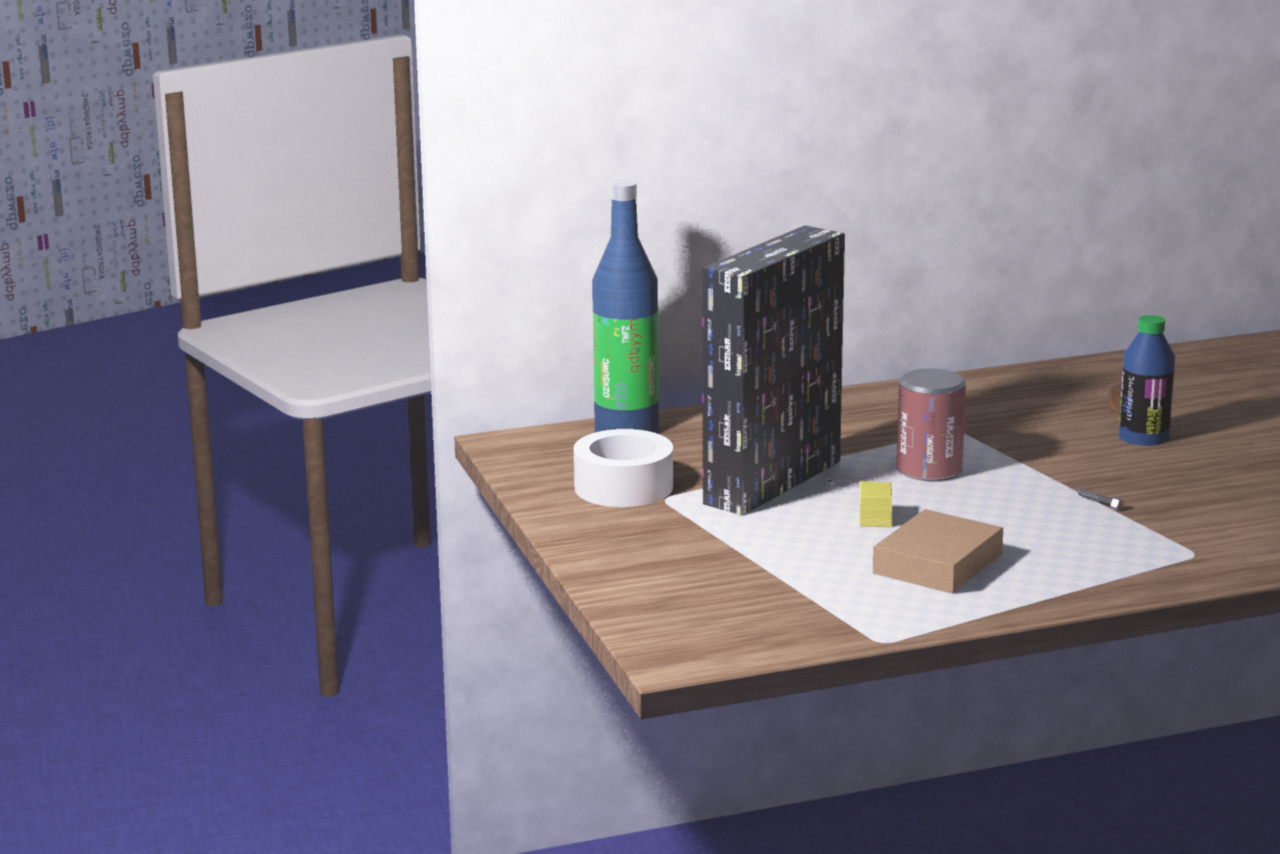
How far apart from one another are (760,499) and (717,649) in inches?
13.80

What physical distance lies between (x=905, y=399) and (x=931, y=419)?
0.120ft

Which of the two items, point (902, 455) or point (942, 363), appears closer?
point (902, 455)

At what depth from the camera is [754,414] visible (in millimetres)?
2616

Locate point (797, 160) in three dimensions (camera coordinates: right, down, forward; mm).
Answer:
(189, -320, 2940)

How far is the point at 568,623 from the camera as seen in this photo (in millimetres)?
3058

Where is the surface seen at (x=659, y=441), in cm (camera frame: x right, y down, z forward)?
(2.2, 1.6, 271.8)

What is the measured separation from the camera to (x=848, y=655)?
7.641 feet

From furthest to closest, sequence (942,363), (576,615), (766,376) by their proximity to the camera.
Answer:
(942,363) > (766,376) > (576,615)

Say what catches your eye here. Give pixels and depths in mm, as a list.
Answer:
- box (771, 367): 2622 mm
- block (875, 504): 2600 mm

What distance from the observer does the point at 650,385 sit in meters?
2.835

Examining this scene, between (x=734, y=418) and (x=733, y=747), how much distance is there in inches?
28.86

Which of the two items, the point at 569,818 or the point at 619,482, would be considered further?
the point at 569,818

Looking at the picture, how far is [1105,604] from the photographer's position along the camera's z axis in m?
2.428

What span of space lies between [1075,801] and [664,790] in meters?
0.553

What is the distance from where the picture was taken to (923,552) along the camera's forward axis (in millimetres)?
2472

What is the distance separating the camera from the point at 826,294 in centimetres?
268.0

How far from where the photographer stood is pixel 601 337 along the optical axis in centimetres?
281.2
